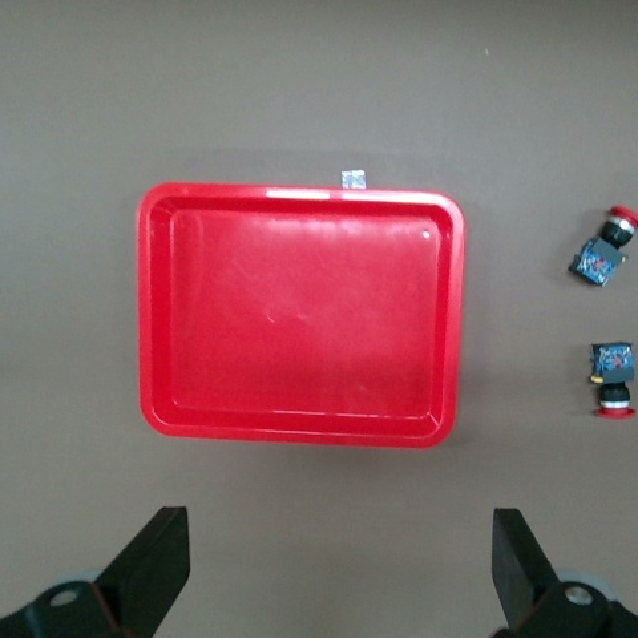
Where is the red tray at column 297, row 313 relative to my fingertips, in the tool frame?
left by 7.5 cm, up by 4.0 cm, forward by 39.8 cm
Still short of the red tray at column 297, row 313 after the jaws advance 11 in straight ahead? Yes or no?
yes
